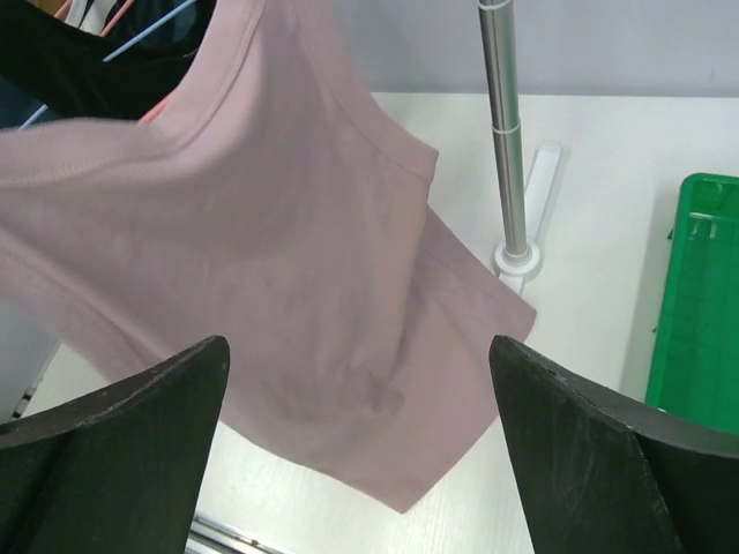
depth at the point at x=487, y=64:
32.4 cm
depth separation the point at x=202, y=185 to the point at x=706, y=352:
23.0 cm
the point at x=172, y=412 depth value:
10.4 cm
